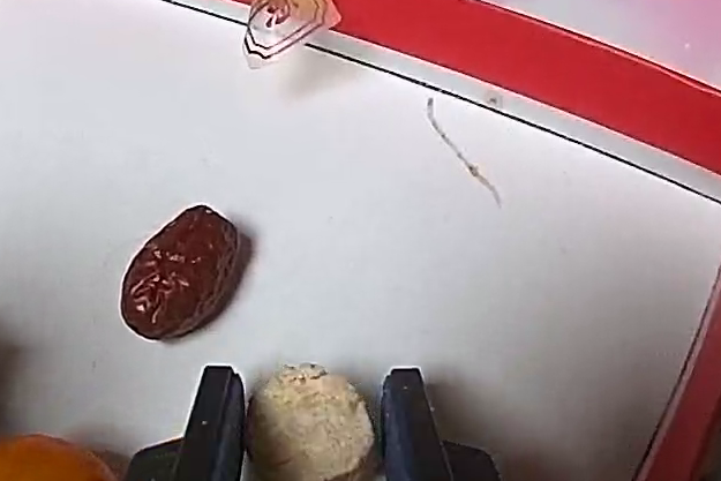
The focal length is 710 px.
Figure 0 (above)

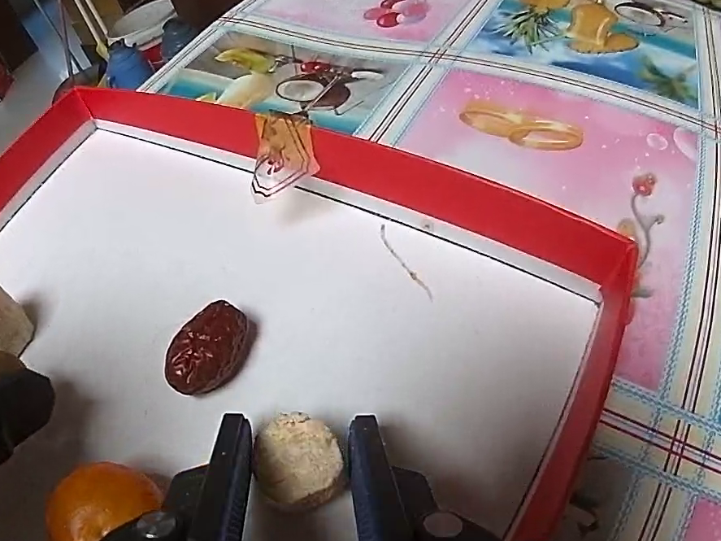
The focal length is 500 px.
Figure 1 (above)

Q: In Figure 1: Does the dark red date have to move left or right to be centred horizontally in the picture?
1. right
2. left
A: 1. right
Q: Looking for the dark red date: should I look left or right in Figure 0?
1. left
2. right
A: 1. left
